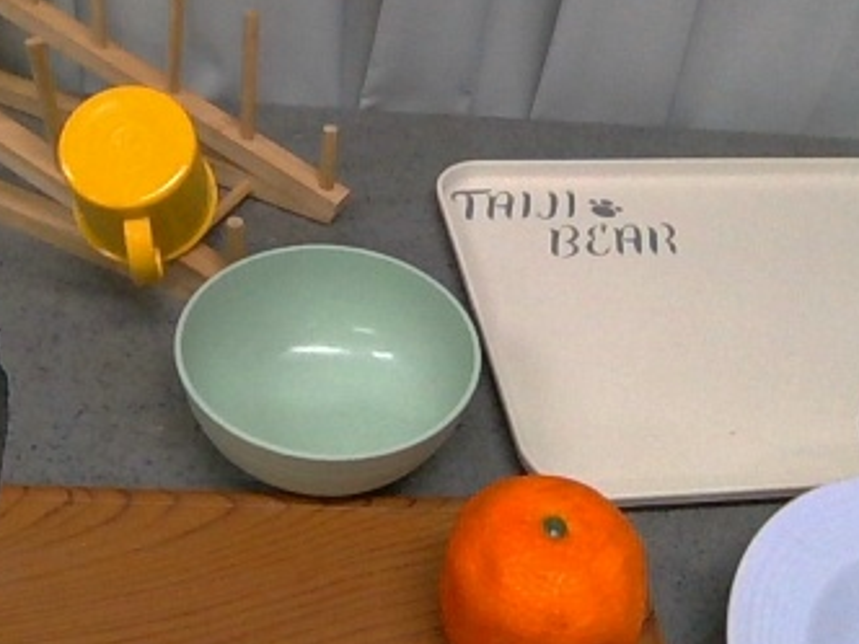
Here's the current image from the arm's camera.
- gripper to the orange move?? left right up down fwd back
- 6.0 cm to the right, 21.6 cm down, 15.1 cm forward.
